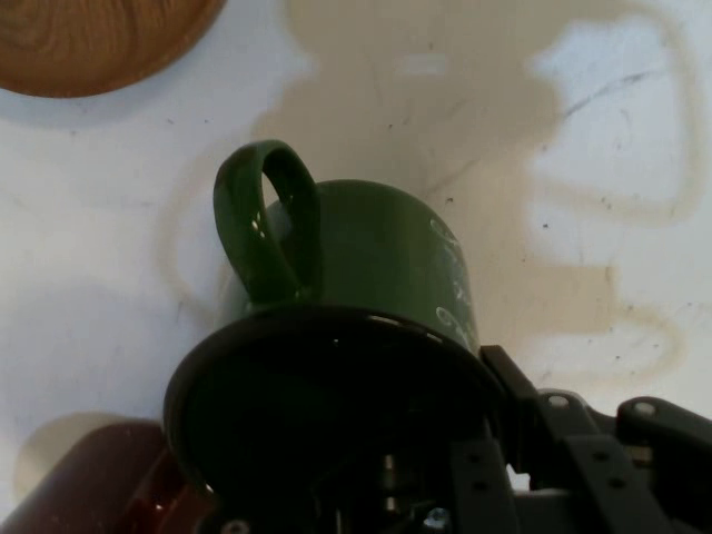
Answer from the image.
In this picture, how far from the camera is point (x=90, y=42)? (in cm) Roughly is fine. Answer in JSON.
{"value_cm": 24}

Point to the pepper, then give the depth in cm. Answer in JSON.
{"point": null, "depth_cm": null}

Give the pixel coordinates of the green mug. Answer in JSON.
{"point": [379, 256]}

